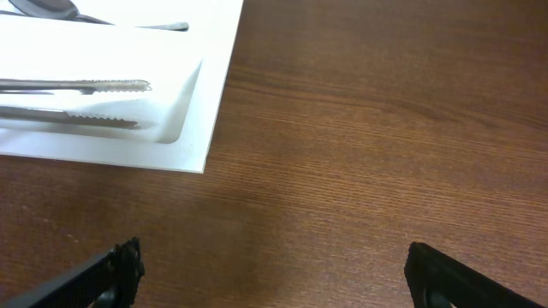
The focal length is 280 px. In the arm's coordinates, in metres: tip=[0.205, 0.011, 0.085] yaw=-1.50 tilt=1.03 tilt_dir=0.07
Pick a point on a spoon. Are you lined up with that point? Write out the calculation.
Spoon: at (62, 12)
Where the gripper would land if it went straight down: (270, 294)
Offset right in the picture ≈ -0.212 m
Offset up in the picture ≈ 0.247 m
Picture right, in the arm's axes = (cos(yaw), sin(yaw)) = (cos(-1.50), sin(-1.50)) = (0.071, -0.997)
Picture up, in the arm's axes = (-sin(yaw), cos(yaw)) = (0.997, 0.071)
Move = offset right · picture right + offset up · picture up = -0.212 · (0.071, -0.997) + 0.247 · (0.997, 0.071) = (0.231, 0.229) m
New position = tip + move = (0.205, 0.011) + (0.231, 0.229) = (0.436, 0.240) m
Distance to move = √(0.231² + 0.229²) = 0.325 m
Lined up (within 0.02 m)? 0.325 ≥ 0.02, so no
